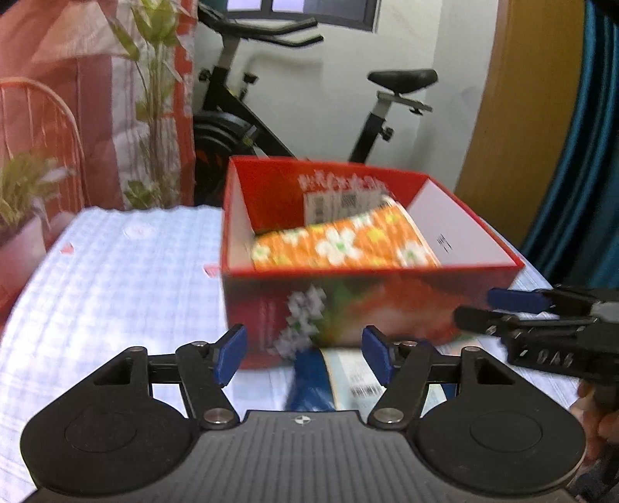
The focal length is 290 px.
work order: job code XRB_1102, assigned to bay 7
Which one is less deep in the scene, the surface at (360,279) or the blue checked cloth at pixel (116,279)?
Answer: Comparing how far the surface at (360,279) and the blue checked cloth at pixel (116,279) are from the camera, the nearer is the surface at (360,279).
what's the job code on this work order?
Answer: the job code is XRB_1102.
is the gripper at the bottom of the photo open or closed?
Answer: the gripper is open, with a gap between its two blue-tipped fingers.
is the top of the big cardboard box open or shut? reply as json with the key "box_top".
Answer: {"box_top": "open"}
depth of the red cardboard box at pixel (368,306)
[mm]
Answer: The distance between the camera and the red cardboard box at pixel (368,306) comes out to 228 millimetres.
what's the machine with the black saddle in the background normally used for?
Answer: it's an exercise bike, normally used for indoor cycling workouts.
